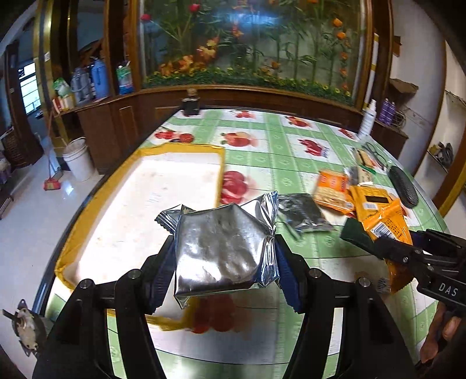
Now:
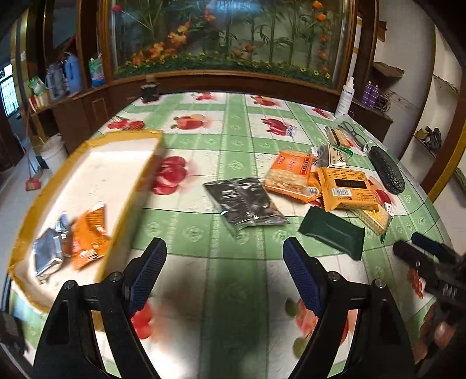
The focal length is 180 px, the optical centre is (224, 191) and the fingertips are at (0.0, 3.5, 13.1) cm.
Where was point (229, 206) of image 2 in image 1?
[292, 216]
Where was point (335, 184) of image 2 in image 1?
[365, 199]
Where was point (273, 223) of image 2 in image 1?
[324, 230]
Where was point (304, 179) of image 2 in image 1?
[344, 195]
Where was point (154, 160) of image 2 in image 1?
[221, 174]
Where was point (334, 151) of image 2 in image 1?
[362, 172]
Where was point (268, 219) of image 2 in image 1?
[321, 226]
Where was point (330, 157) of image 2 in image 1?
[359, 177]
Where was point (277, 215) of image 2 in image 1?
[327, 224]
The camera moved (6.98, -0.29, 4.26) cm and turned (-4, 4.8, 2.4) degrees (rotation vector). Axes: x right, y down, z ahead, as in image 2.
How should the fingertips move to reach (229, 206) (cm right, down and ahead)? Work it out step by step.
In image 1: (292, 216)
Lens distortion: too large to triangulate
Depth by eye ≈ 20.3 cm
Right of the camera = (x - centre x) · depth / focal length = (229 - 224) · 20.3 / 180 = 0.6 cm
Down from the camera = (y - centre y) · depth / focal length = (206 - 191) · 20.3 / 180 = 1.7 cm
Offset = (right, down, depth) - fingertips = (0.6, 1.7, 20.3) - (0.0, 3.5, 13.1) = (0.6, -1.8, 7.2) cm
If I closed now, would that point be between the fingertips? no
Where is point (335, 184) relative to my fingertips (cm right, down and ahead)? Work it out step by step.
In image 1: (365, 199)
Lens distortion: too large to triangulate
Depth by eye ≈ 22.2 cm
Right of the camera ≈ 15.9 cm
Down from the camera ≈ -1.0 cm
Offset = (right, down, depth) - fingertips = (15.9, -1.0, 22.2) - (0.0, 3.5, 13.1) = (15.9, -4.5, 9.1) cm
If I closed now, would that point be between the fingertips? no
